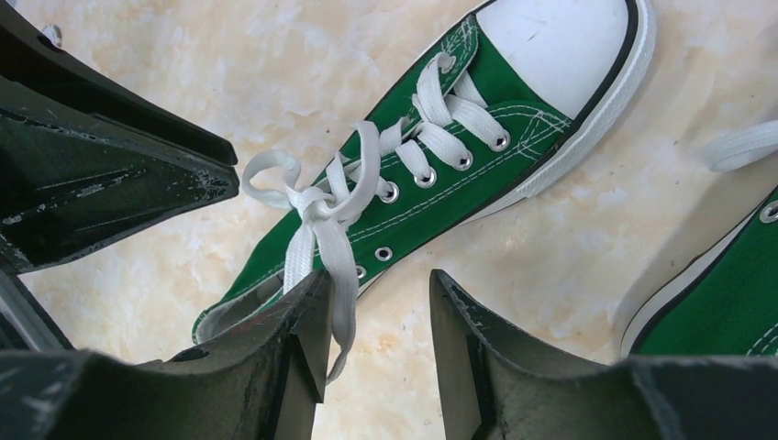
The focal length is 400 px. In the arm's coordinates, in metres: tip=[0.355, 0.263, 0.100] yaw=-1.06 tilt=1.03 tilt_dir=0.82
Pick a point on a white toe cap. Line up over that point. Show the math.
White toe cap: at (558, 37)
Spot straight below the gripper: (446, 270)
Gap right in the picture ~ 0.064 m
Gap up in the picture ~ 0.097 m
Picture right, in the arm's axes = (cos(yaw), sin(yaw)) = (cos(-1.06), sin(-1.06)) = (0.489, -0.872)
Picture up, in the arm's axes = (-sin(yaw), cos(yaw)) = (0.872, 0.489)
Move = gap right * picture right + gap up * picture up = 0.064 * (0.489, -0.872) + 0.097 * (0.872, 0.489) = (0.116, -0.008) m
Goal = tip + move = (0.355, 0.263) + (0.116, -0.008) = (0.471, 0.255) m
Distance to move = sqrt(0.116**2 + (-0.008)**2) = 0.116 m
Lined up before moving (within 0.02 m)? 0.116 >= 0.02, so no
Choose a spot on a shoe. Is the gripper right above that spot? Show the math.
Shoe: at (498, 110)
Spot straight below the gripper: (446, 270)
Gap right in the picture ~ 0.040 m
Gap up in the picture ~ 0.068 m
Picture right, in the arm's axes = (cos(yaw), sin(yaw)) = (cos(-1.06), sin(-1.06)) = (0.489, -0.872)
Picture up, in the arm's axes = (-sin(yaw), cos(yaw)) = (0.872, 0.489)
Move = gap right * picture right + gap up * picture up = 0.040 * (0.489, -0.872) + 0.068 * (0.872, 0.489) = (0.079, -0.002) m
Goal = tip + move = (0.355, 0.263) + (0.079, -0.002) = (0.434, 0.261) m
Distance to move = sqrt(0.079**2 + (-0.002)**2) = 0.079 m
Lined up (within 0.02 m)? 0.079 >= 0.02, so no
